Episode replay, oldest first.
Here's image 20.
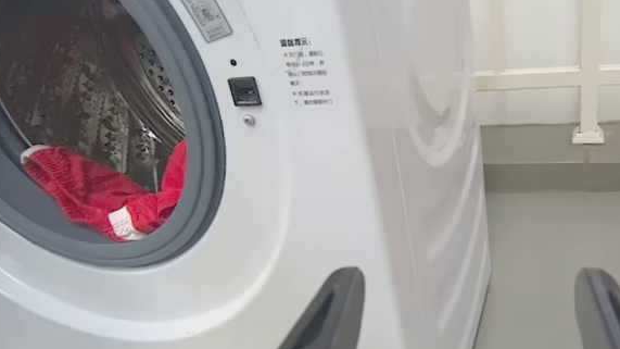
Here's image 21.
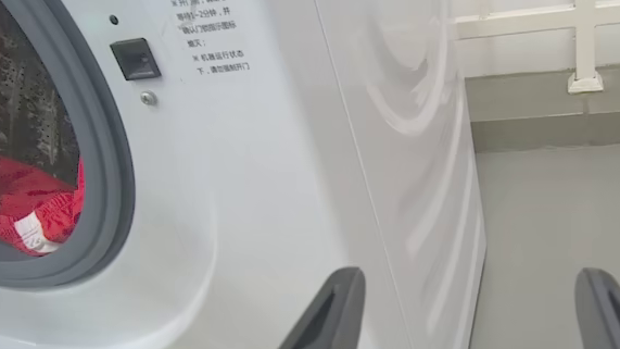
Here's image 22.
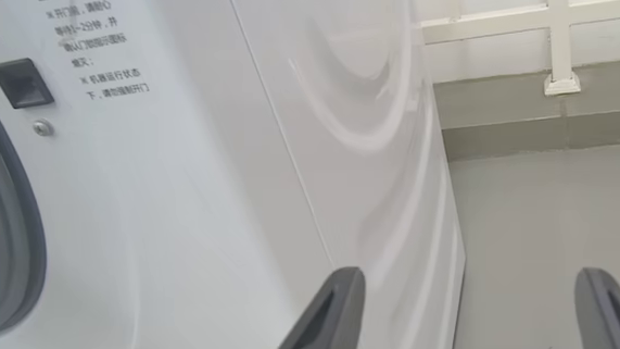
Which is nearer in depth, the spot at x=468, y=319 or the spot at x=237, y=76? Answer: spot at x=237, y=76
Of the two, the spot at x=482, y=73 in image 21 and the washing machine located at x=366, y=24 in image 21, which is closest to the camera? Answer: washing machine located at x=366, y=24 in image 21
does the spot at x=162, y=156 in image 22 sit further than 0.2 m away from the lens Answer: Yes
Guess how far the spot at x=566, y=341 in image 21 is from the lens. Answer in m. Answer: 0.604
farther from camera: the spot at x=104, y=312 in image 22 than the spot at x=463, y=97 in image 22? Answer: No
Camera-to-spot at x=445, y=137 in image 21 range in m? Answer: 0.577
